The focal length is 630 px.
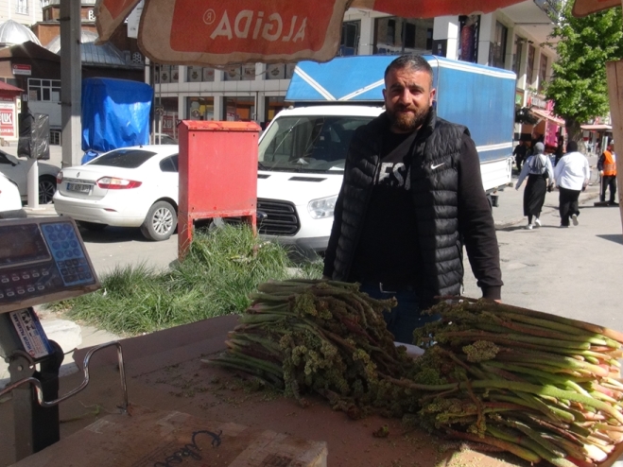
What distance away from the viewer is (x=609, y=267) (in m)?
10.1

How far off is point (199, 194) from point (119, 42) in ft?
107

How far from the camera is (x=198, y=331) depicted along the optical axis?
332cm

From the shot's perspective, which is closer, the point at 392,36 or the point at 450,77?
the point at 450,77

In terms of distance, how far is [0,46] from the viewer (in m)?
43.0

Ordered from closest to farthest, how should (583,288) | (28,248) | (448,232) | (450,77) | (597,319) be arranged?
(28,248)
(448,232)
(597,319)
(583,288)
(450,77)

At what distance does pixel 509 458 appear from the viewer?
191 cm

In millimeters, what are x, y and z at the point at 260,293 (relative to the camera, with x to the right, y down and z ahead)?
(-201, 237, 2492)

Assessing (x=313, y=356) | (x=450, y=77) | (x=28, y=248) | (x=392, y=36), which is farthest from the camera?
(x=392, y=36)

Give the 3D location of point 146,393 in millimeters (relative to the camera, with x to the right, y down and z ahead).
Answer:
(-629, 609, 2403)

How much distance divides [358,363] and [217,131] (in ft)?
18.1

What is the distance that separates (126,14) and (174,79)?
36.4 m

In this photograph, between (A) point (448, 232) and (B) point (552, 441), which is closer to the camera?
(B) point (552, 441)

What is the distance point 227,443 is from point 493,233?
5.63ft

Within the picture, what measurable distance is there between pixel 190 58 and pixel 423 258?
1353 mm

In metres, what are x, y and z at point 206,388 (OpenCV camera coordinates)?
(-0.40, 0.59, 2.42)

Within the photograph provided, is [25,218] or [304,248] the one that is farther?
[304,248]

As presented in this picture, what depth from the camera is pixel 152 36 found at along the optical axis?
2555mm

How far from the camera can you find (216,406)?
2250 mm

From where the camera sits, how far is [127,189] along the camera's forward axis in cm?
1032

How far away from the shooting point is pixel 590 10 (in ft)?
9.58

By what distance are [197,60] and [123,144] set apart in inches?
581

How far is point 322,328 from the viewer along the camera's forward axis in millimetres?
2222
